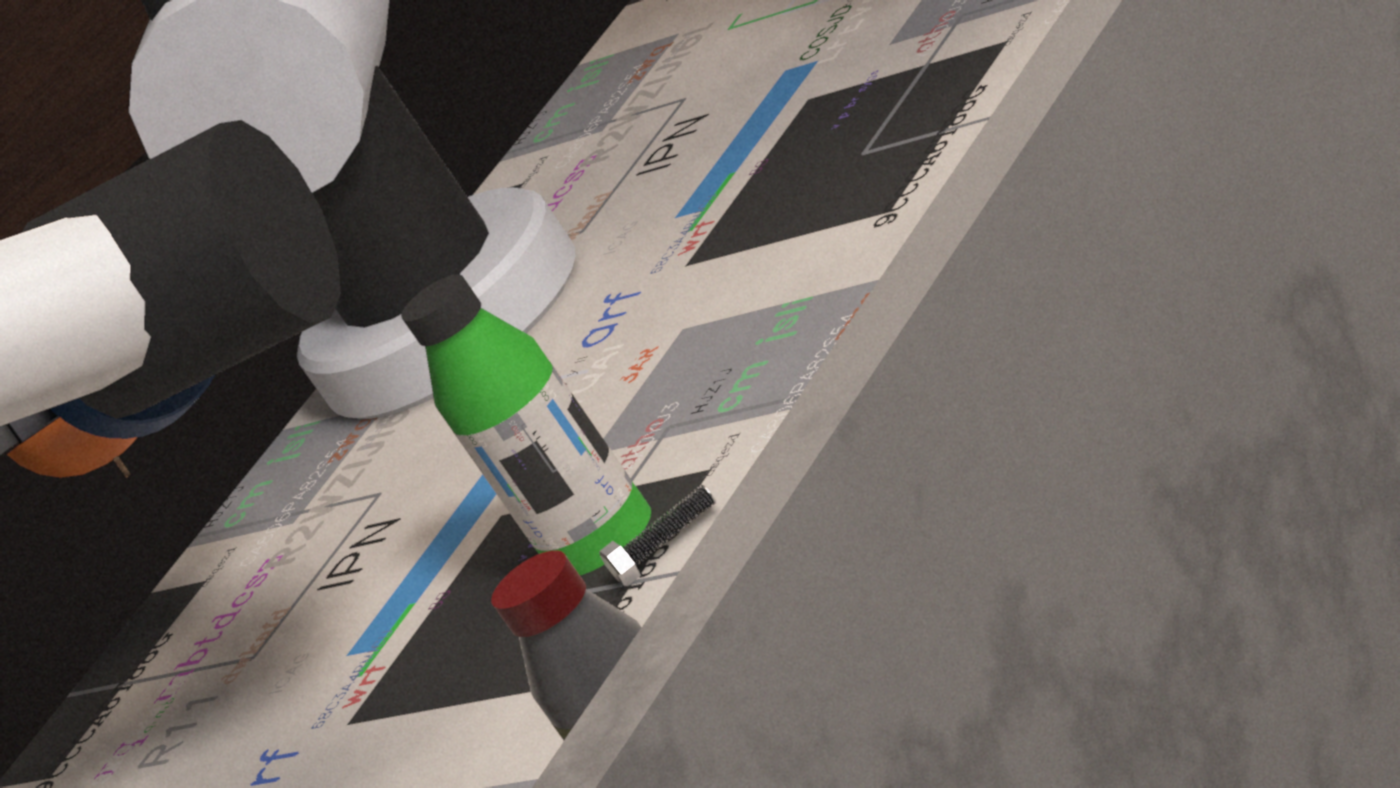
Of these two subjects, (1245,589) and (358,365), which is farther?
(358,365)

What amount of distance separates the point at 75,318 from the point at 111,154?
3734 millimetres

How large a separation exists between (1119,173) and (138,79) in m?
0.961

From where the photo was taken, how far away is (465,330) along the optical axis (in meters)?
1.654

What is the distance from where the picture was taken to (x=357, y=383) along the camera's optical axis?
6.381 feet

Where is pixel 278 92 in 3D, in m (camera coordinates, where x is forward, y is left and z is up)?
(1.882, 0.192, 0.137)

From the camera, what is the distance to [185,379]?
1561 millimetres

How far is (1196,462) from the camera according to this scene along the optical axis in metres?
0.996

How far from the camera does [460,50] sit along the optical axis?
4.861 meters

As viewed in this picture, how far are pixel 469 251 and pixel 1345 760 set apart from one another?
38.84 inches

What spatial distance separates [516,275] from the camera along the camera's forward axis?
1.936 metres

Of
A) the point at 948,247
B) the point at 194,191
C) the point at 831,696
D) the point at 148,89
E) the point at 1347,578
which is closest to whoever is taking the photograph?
the point at 831,696

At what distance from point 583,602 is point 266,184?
248 millimetres

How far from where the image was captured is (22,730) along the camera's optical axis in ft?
12.730

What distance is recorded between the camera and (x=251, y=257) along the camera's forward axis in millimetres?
1524

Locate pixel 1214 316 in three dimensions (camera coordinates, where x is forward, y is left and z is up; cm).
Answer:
(101.3, -12.6, 1.9)

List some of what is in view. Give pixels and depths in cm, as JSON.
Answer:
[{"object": "bolt", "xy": [654, 536], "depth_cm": 165.8}]

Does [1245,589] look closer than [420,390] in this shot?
Yes
